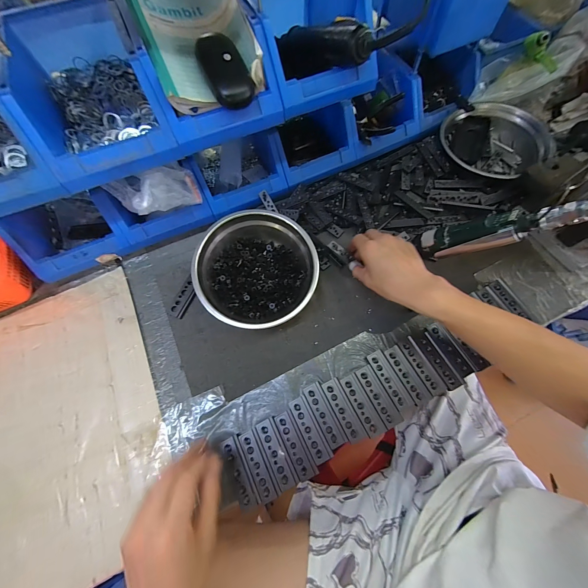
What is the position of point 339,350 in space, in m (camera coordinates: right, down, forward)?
(0.075, 0.093, 0.417)

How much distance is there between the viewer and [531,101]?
558mm

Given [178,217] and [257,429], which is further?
[178,217]

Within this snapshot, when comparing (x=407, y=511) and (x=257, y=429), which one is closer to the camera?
(x=257, y=429)

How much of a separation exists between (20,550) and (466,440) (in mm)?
703

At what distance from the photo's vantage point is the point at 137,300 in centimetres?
46.1

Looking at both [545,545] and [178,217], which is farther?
[178,217]

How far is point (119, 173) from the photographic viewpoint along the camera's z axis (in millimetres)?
347

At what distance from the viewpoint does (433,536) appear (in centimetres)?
38.2

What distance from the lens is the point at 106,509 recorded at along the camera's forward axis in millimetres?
346

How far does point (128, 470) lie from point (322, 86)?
0.608m

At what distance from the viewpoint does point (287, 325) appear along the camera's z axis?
1.427ft

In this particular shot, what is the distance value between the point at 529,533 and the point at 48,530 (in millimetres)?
614

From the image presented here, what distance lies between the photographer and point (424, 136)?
528 millimetres

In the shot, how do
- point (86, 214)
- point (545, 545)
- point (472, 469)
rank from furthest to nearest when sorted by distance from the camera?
1. point (86, 214)
2. point (472, 469)
3. point (545, 545)

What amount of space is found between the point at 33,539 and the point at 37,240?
1.452 ft

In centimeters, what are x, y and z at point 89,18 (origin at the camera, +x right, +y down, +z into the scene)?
(-29.5, -39.8, 36.9)

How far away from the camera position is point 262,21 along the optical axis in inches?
12.32

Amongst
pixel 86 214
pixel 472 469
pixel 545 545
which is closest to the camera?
pixel 545 545

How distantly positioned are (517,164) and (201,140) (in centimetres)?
62.0

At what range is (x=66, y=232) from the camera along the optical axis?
48.2 cm

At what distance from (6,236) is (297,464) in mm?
558

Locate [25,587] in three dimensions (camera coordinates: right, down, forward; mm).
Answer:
(-339, 370, 322)
